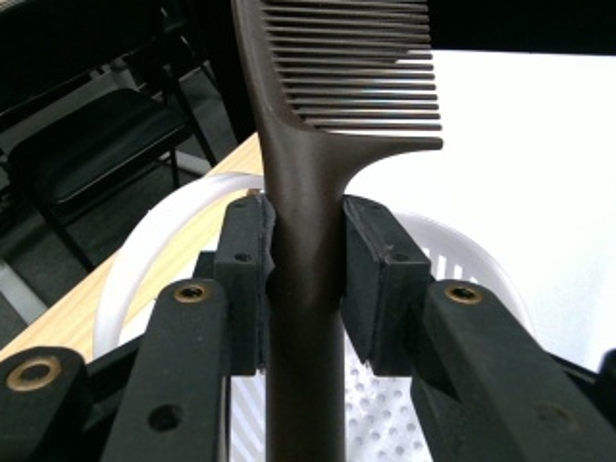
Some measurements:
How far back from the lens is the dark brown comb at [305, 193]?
About 100 millimeters

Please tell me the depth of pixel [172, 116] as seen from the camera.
About 1020 millimeters

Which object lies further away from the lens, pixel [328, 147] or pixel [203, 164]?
Pixel [203, 164]

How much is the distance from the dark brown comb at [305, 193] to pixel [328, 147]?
About 13 millimeters

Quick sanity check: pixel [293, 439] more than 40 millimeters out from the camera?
Yes

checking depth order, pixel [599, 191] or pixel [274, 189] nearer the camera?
Pixel [274, 189]

